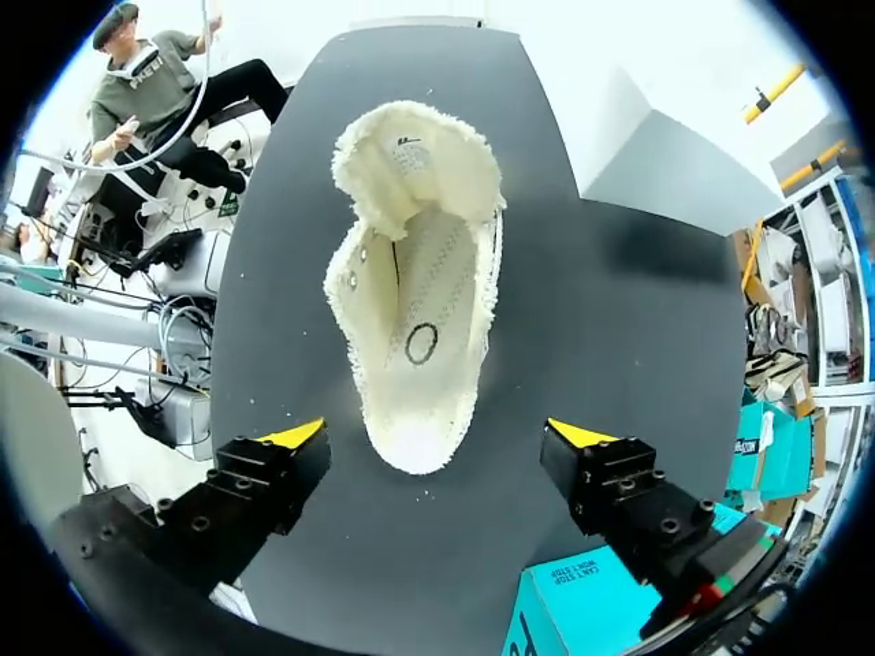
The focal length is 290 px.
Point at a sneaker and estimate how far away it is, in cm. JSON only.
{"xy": [417, 315], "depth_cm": 22.6}
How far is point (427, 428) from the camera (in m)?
0.20
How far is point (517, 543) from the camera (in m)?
0.21
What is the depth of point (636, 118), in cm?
13.4
